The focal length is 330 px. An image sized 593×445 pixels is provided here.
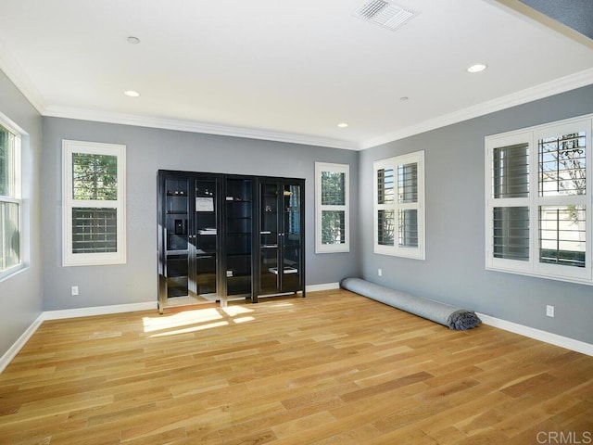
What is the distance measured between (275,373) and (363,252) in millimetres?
3747

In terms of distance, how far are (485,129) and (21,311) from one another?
5595 millimetres

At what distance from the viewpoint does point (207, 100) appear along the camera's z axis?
13.0ft

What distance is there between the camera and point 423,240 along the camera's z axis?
4934mm

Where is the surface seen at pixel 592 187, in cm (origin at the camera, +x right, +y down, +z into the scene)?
(279, -33, 311)

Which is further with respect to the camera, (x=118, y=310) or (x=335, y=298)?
(x=335, y=298)

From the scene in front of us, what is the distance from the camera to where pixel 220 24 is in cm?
241

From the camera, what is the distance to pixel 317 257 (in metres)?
5.91

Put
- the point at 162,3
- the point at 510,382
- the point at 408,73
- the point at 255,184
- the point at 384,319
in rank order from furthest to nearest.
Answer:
the point at 255,184
the point at 384,319
the point at 408,73
the point at 510,382
the point at 162,3

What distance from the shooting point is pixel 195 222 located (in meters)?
4.68

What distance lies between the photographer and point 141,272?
15.3ft

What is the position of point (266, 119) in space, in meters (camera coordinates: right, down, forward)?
(-0.43, -1.47, 4.70)

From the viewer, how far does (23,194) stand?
359 centimetres

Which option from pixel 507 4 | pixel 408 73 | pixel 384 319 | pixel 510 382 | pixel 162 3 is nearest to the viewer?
pixel 507 4

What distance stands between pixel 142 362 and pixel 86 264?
6.81 ft

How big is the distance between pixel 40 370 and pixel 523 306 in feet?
15.9

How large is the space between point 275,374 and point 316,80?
2830 millimetres

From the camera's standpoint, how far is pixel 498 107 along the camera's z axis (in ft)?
12.8

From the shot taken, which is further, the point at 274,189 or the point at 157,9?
the point at 274,189

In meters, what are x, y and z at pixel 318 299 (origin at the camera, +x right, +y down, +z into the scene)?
(0.35, 1.23, 5.27)

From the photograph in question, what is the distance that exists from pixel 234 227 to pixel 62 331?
2504 mm

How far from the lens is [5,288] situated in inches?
116

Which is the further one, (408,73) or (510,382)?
(408,73)
